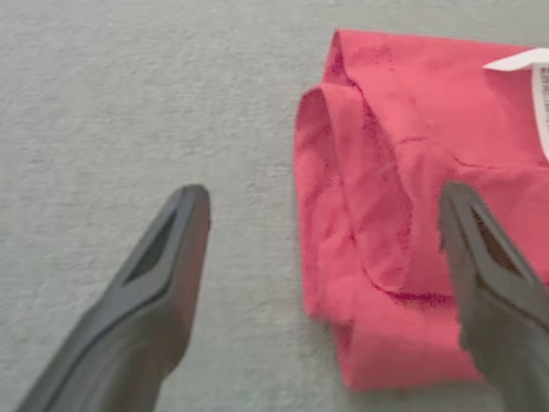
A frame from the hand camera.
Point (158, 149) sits 0.212 m from the camera.
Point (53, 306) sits 0.168 m from the camera.
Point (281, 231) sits 0.181 m from the camera.
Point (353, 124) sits 0.187 m from the camera.
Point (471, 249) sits 0.087 m from the camera.
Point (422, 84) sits 0.204 m from the camera.
